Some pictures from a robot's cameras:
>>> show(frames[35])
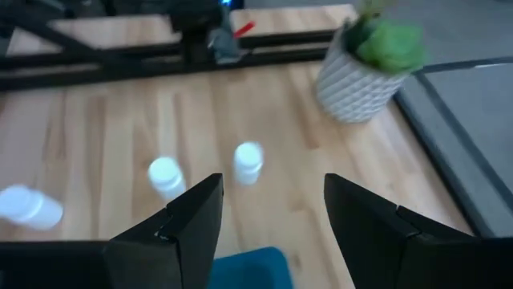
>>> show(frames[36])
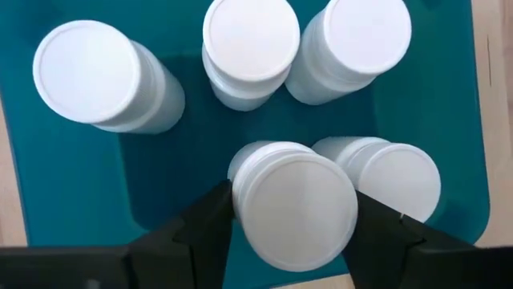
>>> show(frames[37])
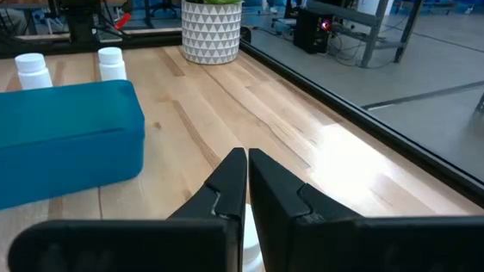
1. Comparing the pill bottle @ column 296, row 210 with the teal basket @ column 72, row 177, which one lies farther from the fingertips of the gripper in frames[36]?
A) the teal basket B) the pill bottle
A
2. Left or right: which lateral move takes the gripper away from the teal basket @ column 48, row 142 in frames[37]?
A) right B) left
A
